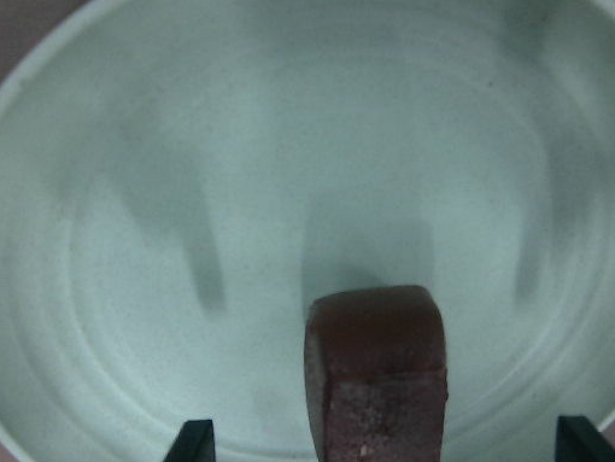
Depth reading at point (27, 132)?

Looks like 4.8 in.

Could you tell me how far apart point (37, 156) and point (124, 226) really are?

approx 1.2 in

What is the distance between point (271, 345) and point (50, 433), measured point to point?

About 2.6 in, straight-line.

